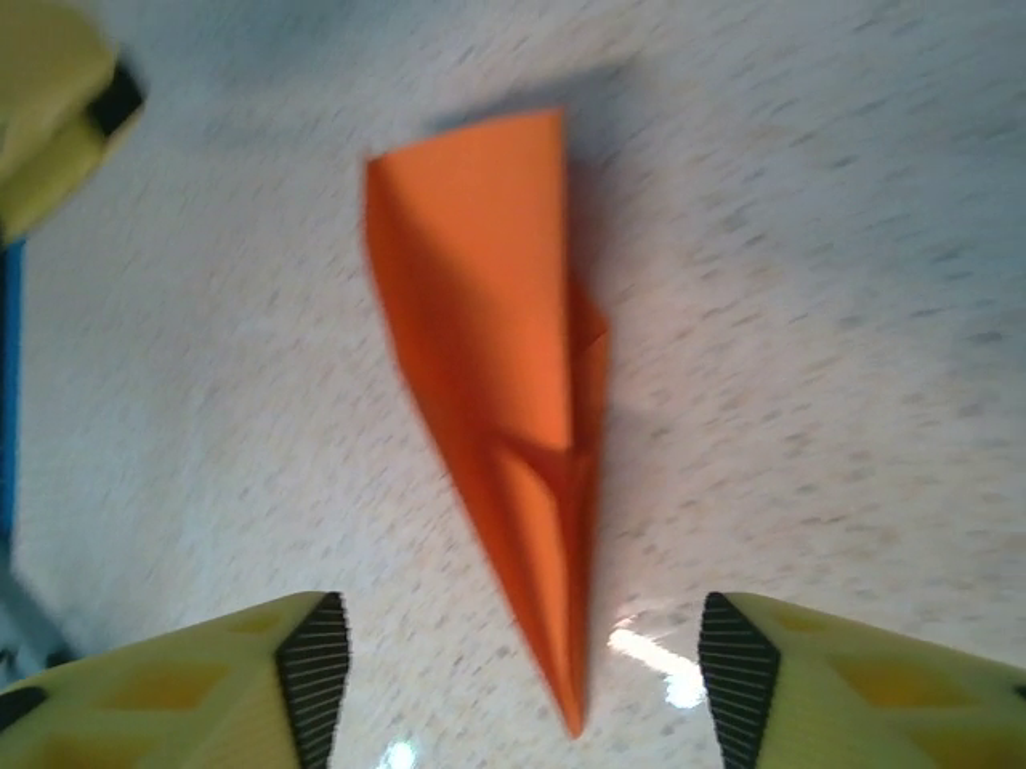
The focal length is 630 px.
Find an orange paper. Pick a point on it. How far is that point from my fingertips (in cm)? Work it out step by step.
Where the fingertips would meet: pixel (524, 623), depth ≈ 9.3 cm
Orange paper: pixel (500, 337), depth ≈ 18.7 cm
Ahead = object depth - fingertip depth = 18.7 - 9.3 = 9.4 cm
Right of the fingertips ≈ -0.6 cm
Down from the fingertips ≈ -5.1 cm
Straight-line distance = √(ahead² + right² + down²) = √(9.4² + (-0.6)² + (-5.1)²) = 10.7 cm
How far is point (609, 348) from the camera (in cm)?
19.3
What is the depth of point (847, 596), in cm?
15.5
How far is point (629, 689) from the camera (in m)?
0.193
